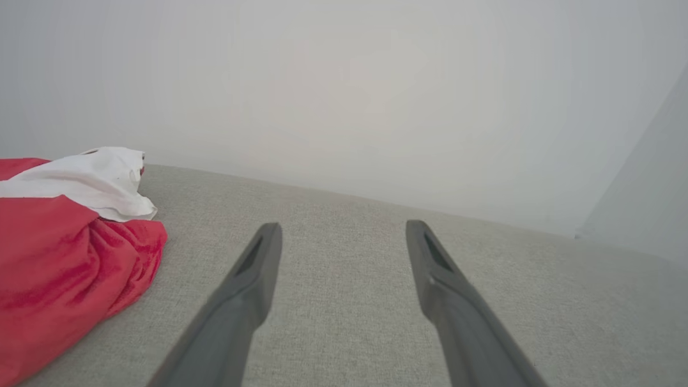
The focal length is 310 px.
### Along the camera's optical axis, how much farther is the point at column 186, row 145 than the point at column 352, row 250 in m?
0.221 m farther.

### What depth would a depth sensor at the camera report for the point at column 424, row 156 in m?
I'd estimate 0.604 m.

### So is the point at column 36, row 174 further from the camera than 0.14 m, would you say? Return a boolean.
True

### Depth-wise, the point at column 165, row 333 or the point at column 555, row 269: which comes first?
I'd say the point at column 165, row 333.

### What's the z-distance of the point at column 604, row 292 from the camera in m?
0.329 m or so.

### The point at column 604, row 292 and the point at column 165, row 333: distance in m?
Somewhere around 0.426 m.

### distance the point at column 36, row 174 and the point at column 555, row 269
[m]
The distance is about 0.514 m.

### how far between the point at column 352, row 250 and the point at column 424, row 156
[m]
0.329 m

